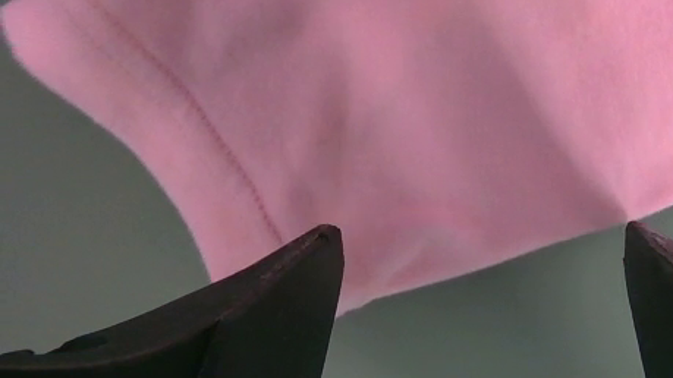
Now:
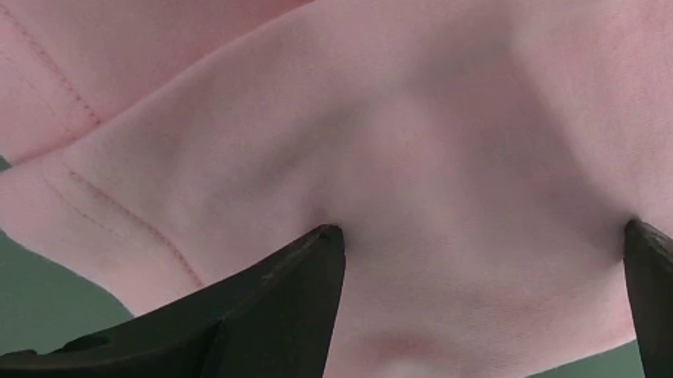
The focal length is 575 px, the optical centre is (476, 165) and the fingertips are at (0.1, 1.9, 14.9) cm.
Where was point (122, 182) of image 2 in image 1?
[138, 12]
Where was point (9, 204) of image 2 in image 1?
[23, 31]
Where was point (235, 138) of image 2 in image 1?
out of view
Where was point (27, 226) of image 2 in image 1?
[42, 57]
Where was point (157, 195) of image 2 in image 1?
[174, 31]
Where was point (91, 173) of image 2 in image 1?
out of view
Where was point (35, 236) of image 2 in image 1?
[51, 70]
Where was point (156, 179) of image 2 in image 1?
[172, 12]
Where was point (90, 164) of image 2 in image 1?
out of view
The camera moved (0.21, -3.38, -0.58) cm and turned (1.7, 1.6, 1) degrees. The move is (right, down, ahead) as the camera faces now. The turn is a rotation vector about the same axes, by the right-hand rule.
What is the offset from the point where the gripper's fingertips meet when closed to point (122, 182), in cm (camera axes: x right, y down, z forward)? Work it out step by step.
In image 1: (138, 12)
Lens distortion: small
With the camera's turn undone = (138, 12) rotated by (-1.7, -1.6, -1) degrees = (116, 34)
Shift in y = 34 - 182 = -148 px
Pixels from centre = 34 - 165 = -131 px
Depth = (focal length × move down - pixels from centre × move ahead) / shift = (575 × (-3.38) - (-131) × (-0.58)) / (-148) = (-1943.5 - 75.98) / (-148) = -2019.48 / (-148) = 13.6 cm
Right of the camera = (x - centre x) × depth / focal length = (122 - 476) × 13.6 / 575 = -8.4 cm
Down from the camera = (y - centre y) × depth / focal length = (182 - 165) × 13.6 / 575 = 0.4 cm
Offset = (right, down, depth) - fingertips = (-8.4, 0.4, 13.6) - (0.1, 1.9, 14.9) = (-8.5, -1.5, -1.3) cm
Between the fingers? no
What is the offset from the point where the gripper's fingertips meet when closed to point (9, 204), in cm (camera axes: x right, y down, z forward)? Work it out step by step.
In image 1: (23, 31)
Lens distortion: small
With the camera's turn undone = (23, 31) rotated by (-1.7, -1.6, -1) degrees = (-3, 54)
Shift in y = 54 - 204 = -150 px
Pixels from centre = 54 - 165 = -111 px
Depth = (focal length × move down - pixels from centre × move ahead) / shift = (575 × (-3.38) - (-111) × (-0.58)) / (-150) = (-1943.5 - 64.38) / (-150) = -2007.88 / (-150) = 13.4 cm
Right of the camera ≈ -11.1 cm
Down from the camera ≈ 0.9 cm
Offset = (right, down, depth) - fingertips = (-11.1, 0.9, 13.4) - (0.1, 1.9, 14.9) = (-11.2, -1.0, -1.5) cm
Between the fingers? no
